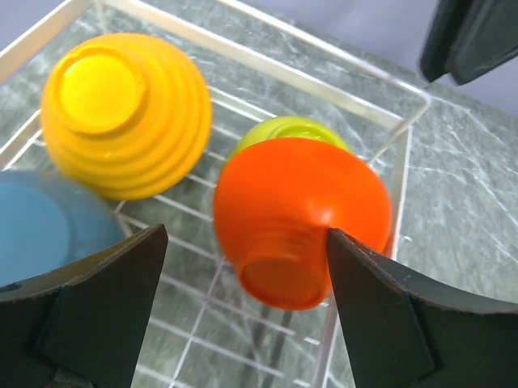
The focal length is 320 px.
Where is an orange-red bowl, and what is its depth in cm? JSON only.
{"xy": [300, 218], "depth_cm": 15.8}
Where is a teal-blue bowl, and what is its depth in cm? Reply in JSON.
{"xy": [40, 235], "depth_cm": 15.3}
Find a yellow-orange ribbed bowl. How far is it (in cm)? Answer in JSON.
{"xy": [121, 114], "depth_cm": 18.8}
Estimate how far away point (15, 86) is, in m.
0.303
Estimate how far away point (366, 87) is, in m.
0.408
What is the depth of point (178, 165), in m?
0.222
